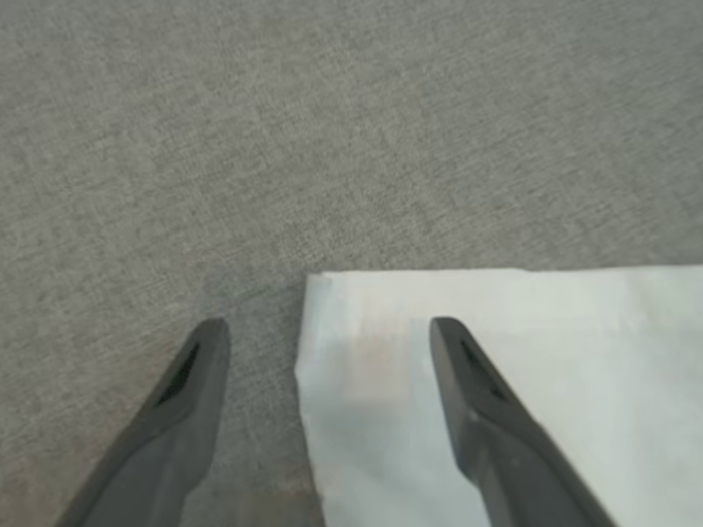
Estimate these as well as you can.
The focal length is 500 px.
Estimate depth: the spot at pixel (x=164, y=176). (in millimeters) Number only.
124
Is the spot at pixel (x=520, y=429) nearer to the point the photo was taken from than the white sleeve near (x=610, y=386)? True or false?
True.
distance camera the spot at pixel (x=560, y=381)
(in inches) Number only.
4.9
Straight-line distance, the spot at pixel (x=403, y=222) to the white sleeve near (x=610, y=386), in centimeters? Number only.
6.7
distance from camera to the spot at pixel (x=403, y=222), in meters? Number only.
0.130
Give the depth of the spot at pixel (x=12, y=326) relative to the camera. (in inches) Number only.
4.3
